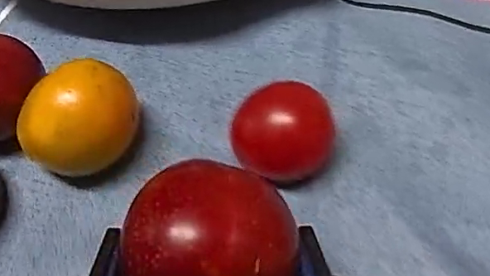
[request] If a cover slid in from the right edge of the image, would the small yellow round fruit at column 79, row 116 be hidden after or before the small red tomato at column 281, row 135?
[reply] After.
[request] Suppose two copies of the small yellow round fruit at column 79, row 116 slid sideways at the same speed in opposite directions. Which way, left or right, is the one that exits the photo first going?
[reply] Left.
